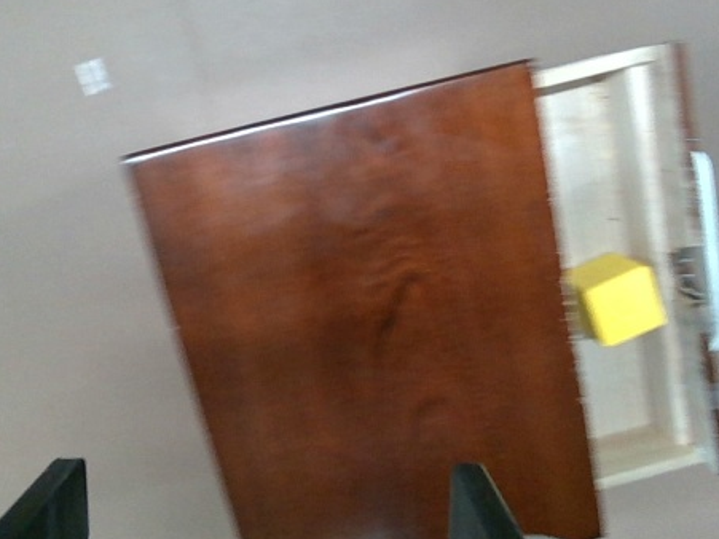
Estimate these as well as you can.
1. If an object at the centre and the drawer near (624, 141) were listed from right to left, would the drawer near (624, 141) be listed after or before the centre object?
Before
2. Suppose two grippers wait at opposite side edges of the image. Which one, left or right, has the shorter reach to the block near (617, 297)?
Right
